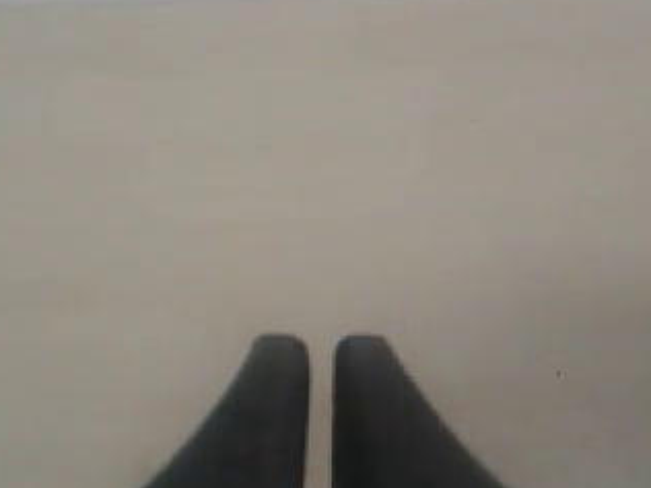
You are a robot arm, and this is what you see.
- point (507,367) depth value: 39.7 cm
- point (314,130) depth value: 54.5 cm
- point (250,173) depth value: 51.2 cm
